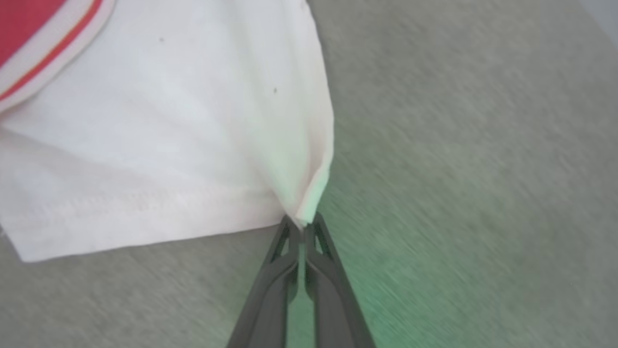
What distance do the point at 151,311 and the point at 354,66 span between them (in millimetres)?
143

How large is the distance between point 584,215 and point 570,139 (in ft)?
0.14

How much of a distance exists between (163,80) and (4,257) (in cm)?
10.6

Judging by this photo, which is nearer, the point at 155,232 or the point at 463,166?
the point at 155,232

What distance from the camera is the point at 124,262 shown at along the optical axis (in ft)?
0.36

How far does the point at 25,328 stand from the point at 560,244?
0.852ft

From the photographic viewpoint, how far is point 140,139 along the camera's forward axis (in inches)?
4.00

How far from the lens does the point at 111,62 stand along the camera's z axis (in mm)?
101

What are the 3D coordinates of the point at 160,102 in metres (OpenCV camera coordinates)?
(-0.059, -0.028, 0.103)

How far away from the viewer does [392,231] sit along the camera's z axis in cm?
12.5

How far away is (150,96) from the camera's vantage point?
102 millimetres

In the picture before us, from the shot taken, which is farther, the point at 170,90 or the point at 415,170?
the point at 415,170

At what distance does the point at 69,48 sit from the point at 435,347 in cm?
20.3

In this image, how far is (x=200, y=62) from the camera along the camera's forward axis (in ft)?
0.35

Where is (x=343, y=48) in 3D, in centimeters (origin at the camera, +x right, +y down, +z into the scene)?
(1.6, -5.9, 12.7)

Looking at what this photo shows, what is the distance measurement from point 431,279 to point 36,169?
0.17 metres

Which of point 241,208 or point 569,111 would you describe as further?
point 569,111

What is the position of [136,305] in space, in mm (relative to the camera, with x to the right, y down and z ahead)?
(-75, 57, 112)

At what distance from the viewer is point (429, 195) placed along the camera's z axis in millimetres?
128

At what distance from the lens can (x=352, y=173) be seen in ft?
0.41

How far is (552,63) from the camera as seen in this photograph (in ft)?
0.48
